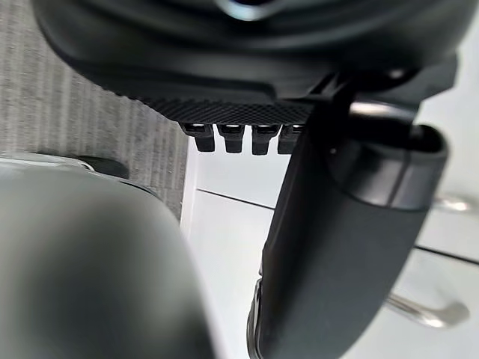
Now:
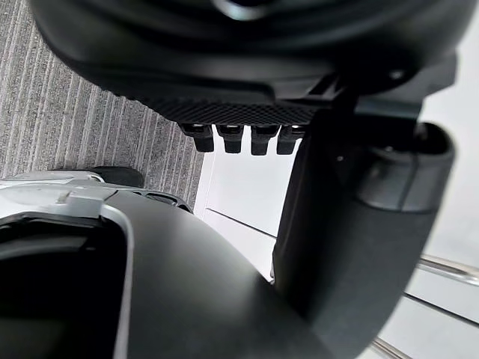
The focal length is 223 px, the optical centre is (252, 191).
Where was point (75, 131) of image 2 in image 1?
[52, 117]
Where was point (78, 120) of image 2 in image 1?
[54, 105]
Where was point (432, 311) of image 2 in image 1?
hidden
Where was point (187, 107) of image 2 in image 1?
on the gripper
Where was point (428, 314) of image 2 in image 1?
hidden
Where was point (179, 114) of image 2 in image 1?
on the gripper
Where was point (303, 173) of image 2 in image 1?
on the gripper
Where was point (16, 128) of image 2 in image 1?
out of view
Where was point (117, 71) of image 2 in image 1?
on the gripper
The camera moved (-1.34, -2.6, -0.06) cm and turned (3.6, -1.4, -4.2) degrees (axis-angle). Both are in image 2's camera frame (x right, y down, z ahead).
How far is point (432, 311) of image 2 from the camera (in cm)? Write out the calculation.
Match in image 1: hidden, so can't triangulate
Estimated depth ≈ 14.4 cm
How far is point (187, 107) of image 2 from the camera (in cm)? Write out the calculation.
Match in image 1: it moves with the camera, so can't triangulate
Estimated depth ≈ 7.4 cm
